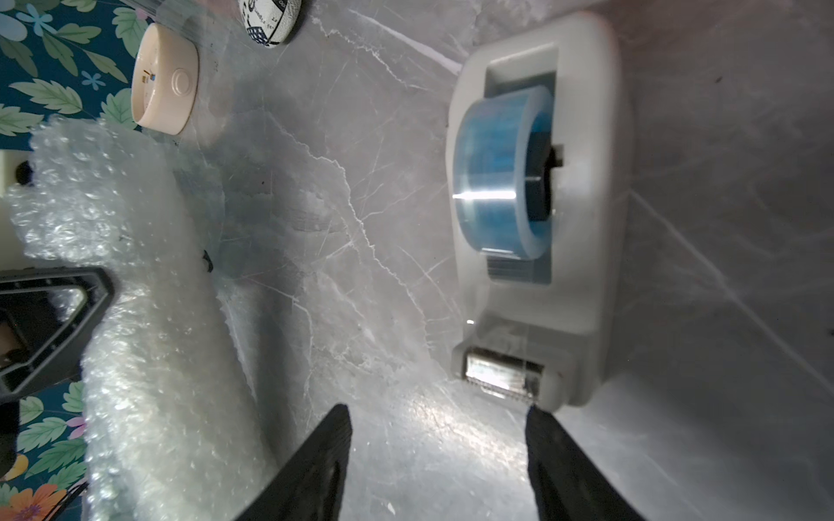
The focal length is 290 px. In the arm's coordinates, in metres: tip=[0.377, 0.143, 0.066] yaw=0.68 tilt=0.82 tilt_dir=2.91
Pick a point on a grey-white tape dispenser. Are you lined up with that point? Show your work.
Grey-white tape dispenser: pixel (537, 217)
Spot straight below the gripper: (492, 383)
Gap right in the picture ≈ 0.035 m
Gap up in the picture ≈ 0.059 m
Picture right, in the arm's axes = (cos(yaw), sin(yaw)) = (cos(0.68), sin(0.68)) = (0.778, 0.629)
Picture up, in the arm's axes = (-sin(yaw), cos(yaw)) = (-0.629, 0.778)
Move = gap right * picture right + gap up * picture up = 0.035 * (0.778, 0.629) + 0.059 * (-0.629, 0.778) = (-0.010, 0.068) m
Goal = tip + move = (0.377, 0.143) + (-0.010, 0.068) = (0.367, 0.211) m
Distance to move = sqrt((-0.010)^2 + 0.068^2) = 0.069 m
Lined up (within 0.02 m)? 0.069 >= 0.02, so no
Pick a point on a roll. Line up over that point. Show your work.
Roll: pixel (149, 338)
Spot straight below the gripper: (492, 383)
Gap right in the picture ≈ -0.167 m
Gap up in the picture ≈ 0.016 m
Picture right, in the arm's axes = (cos(yaw), sin(yaw)) = (cos(0.68), sin(0.68)) = (0.778, 0.629)
Picture up, in the arm's axes = (-sin(yaw), cos(yaw)) = (-0.629, 0.778)
Move = gap right * picture right + gap up * picture up = -0.167 * (0.778, 0.629) + 0.016 * (-0.629, 0.778) = (-0.140, -0.093) m
Goal = tip + move = (0.377, 0.143) + (-0.140, -0.093) = (0.237, 0.050) m
Distance to move = sqrt((-0.140)^2 + (-0.093)^2) = 0.168 m
Lined up to begin with (within 0.02 m)? 0.168 >= 0.02, so no
